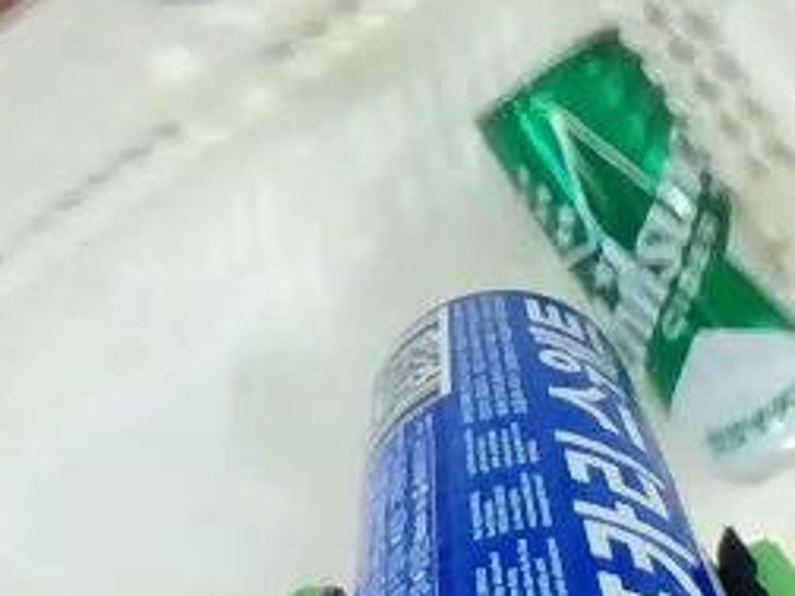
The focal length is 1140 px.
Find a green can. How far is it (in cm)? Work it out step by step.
Position in the image: (588, 143)
Endpoints: (546, 74), (791, 457)
Apparent span = √((791 - 546)² + (457 - 74)²) = 455 px
True span ≈ 12.7 cm
Distance from the camera = focal length · true span / apparent span = 1140 · 12.7 / 455 = 31.8 cm
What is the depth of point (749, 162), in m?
0.29
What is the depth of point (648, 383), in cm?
32.5
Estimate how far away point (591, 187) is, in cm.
31.2
